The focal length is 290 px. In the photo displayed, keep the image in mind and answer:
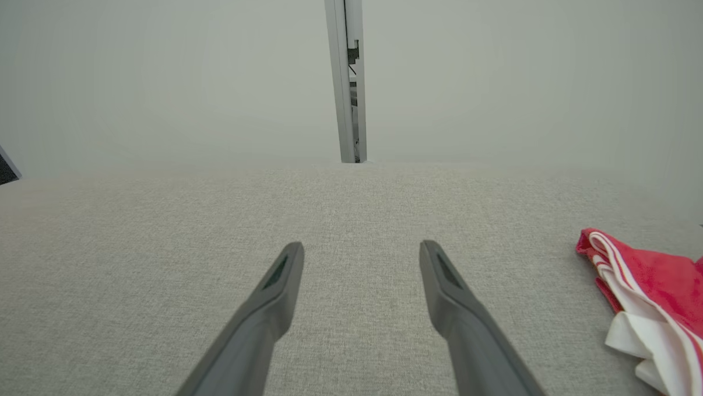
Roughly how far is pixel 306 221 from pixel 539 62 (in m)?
0.60

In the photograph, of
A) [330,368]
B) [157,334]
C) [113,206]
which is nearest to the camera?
[330,368]

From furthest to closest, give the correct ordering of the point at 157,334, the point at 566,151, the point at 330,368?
1. the point at 566,151
2. the point at 157,334
3. the point at 330,368

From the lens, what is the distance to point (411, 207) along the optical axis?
0.30 meters

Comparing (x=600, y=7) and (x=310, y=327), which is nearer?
(x=310, y=327)

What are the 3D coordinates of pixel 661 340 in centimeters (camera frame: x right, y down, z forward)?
(17.0, 7.7, 13.9)

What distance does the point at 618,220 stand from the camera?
27.4cm

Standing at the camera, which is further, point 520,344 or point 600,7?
point 600,7

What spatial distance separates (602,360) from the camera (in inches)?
6.08

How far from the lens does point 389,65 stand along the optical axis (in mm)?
629

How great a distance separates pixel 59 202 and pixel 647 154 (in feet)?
3.66

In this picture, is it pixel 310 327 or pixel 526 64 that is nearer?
pixel 310 327

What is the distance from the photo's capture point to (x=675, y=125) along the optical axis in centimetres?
60.4

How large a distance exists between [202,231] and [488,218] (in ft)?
0.92

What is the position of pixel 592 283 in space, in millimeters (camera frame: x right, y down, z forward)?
(181, 63, 203)

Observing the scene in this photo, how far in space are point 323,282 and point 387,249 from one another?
0.208 feet

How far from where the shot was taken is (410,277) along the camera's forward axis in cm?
21.5

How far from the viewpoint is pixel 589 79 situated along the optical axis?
1.937ft

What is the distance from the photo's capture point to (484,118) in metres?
0.66

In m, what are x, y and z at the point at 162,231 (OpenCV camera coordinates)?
(-0.187, 0.033, 0.284)

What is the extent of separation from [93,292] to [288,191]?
0.20 meters

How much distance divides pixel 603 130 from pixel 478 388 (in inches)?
31.98

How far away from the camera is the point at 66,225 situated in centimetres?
31.1
